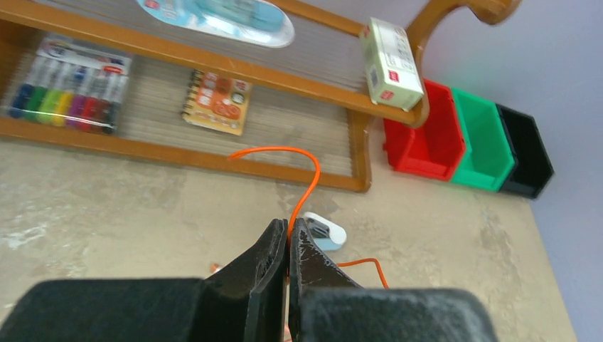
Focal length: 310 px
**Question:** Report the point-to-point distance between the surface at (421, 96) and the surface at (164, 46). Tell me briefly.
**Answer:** ~28.2 cm

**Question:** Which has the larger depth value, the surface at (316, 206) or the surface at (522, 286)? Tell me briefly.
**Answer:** My answer is the surface at (522, 286).

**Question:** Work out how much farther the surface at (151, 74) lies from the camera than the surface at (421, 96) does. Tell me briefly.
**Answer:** My estimate is 6.8 cm.

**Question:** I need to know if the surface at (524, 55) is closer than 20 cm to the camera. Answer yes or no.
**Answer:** No.

